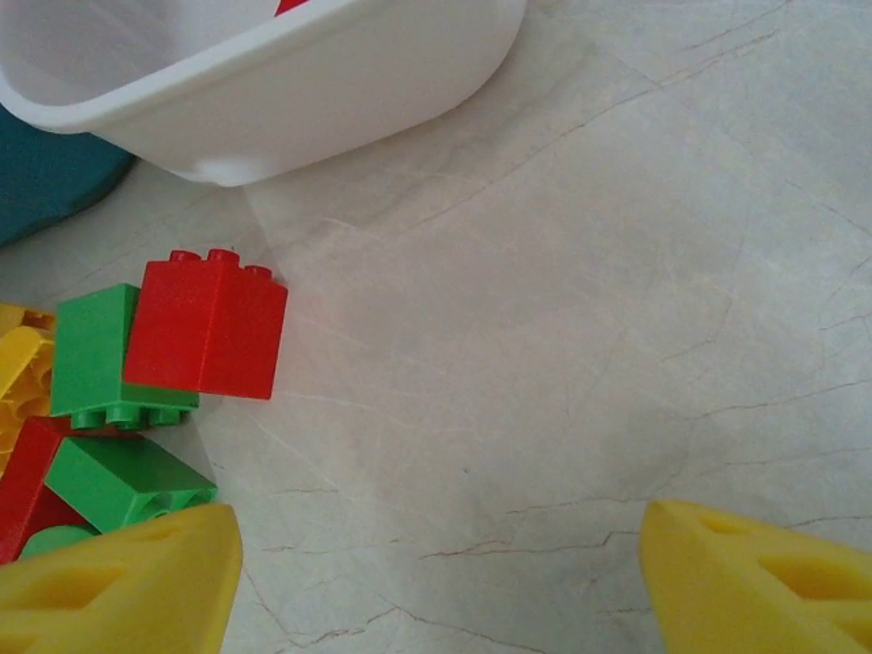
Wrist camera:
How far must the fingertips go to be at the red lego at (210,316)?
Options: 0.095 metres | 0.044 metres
0.095 metres
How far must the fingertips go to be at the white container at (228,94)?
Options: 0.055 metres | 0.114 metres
0.114 metres
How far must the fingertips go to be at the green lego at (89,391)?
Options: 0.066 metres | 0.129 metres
0.129 metres
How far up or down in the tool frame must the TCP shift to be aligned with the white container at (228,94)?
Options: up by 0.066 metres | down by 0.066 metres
up by 0.066 metres
